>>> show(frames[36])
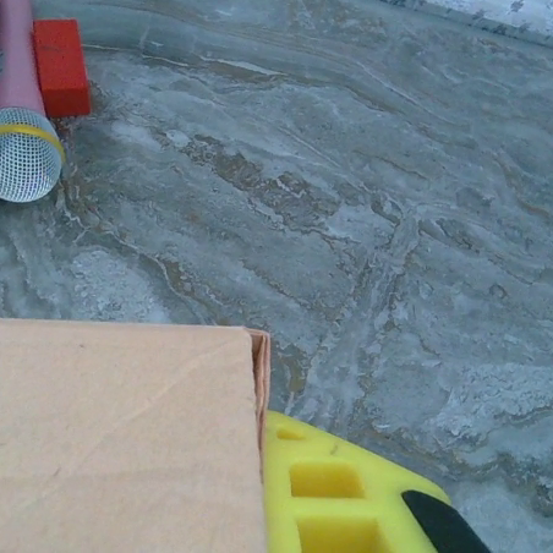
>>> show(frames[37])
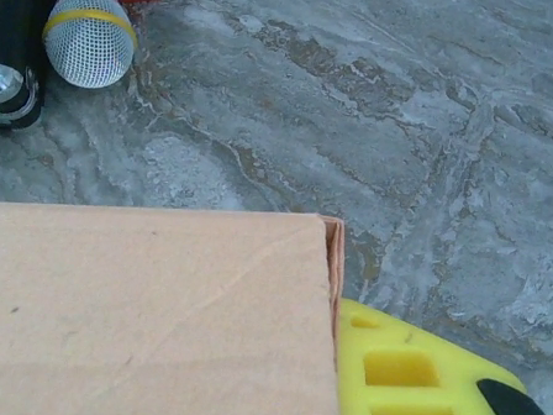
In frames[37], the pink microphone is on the left.
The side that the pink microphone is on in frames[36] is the left.
